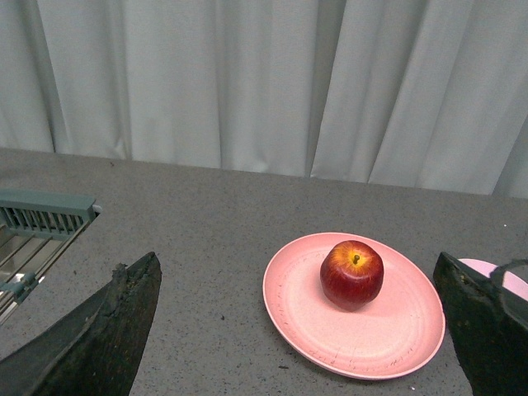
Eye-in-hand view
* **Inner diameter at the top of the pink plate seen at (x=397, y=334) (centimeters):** 22
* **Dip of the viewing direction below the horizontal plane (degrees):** 33
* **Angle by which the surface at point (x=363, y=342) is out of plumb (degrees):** 87
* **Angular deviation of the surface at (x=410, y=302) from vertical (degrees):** 69
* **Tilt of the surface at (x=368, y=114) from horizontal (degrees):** 89
